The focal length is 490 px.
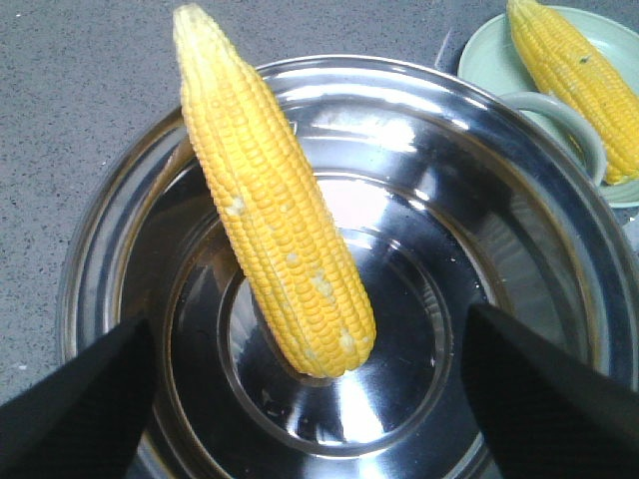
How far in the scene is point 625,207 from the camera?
0.358m

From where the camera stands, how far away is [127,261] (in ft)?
0.723

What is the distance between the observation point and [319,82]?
253 millimetres

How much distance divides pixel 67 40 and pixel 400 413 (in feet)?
1.272

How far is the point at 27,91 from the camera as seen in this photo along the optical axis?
0.396m

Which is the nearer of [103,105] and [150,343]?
[150,343]

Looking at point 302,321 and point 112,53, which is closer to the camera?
point 302,321

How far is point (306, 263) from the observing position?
0.225 meters

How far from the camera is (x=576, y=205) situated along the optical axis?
23.4cm

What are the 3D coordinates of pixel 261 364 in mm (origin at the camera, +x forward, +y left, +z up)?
(281, 25, -83)

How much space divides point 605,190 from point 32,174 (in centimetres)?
42.1

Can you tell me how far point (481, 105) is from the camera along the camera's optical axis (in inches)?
9.96

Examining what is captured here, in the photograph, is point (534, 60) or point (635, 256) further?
point (534, 60)

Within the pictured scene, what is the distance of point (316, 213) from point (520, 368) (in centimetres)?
14.3

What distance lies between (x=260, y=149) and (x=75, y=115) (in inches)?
9.44

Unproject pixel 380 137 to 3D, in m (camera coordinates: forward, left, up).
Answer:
(0.276, -0.042, 0.044)

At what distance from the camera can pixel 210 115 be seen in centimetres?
21.4

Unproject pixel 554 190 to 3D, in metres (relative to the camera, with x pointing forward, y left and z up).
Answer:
(0.240, -0.119, 0.013)

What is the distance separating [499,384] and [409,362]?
19.2 cm

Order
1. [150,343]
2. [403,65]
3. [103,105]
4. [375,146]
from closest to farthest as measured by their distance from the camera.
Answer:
[150,343] → [403,65] → [375,146] → [103,105]

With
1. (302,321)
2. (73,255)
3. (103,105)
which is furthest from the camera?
(103,105)

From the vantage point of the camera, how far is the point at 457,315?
28.7 centimetres

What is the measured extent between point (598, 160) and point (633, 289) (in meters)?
0.073
